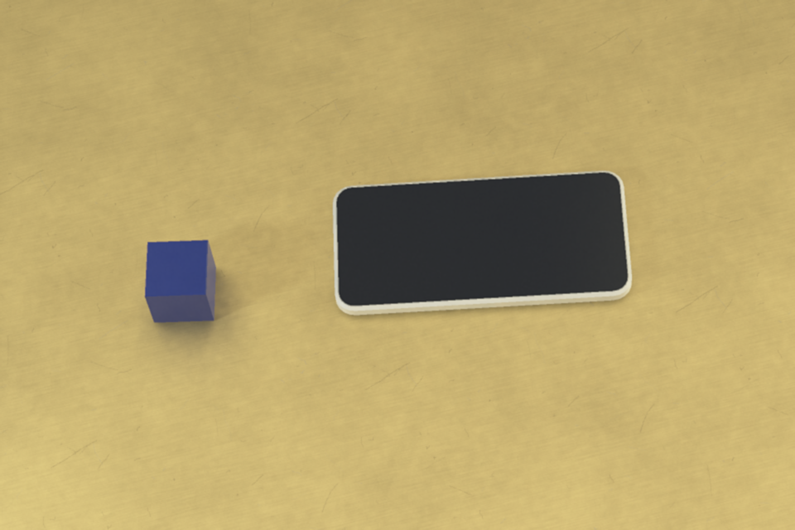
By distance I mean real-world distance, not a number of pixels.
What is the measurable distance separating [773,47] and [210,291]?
33.8 cm

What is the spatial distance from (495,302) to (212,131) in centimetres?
19.1

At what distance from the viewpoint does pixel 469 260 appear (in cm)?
121.3

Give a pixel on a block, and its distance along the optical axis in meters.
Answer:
(180, 281), 1.192 meters

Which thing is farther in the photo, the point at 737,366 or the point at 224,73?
the point at 224,73

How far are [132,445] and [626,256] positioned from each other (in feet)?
0.90

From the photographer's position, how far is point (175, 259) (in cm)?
119.8

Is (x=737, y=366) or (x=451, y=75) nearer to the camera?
(x=737, y=366)

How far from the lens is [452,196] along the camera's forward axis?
4.040ft

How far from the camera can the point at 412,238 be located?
1.22 meters

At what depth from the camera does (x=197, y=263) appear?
1.20 metres

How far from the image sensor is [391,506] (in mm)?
1162

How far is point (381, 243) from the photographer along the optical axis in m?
1.22

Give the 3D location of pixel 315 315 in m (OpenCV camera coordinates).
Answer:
(-0.043, 0.027, 1.213)

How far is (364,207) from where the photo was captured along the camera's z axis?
4.041 ft

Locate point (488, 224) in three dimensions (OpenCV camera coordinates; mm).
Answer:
(48, -21, 1222)

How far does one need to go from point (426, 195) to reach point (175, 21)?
18.7 centimetres
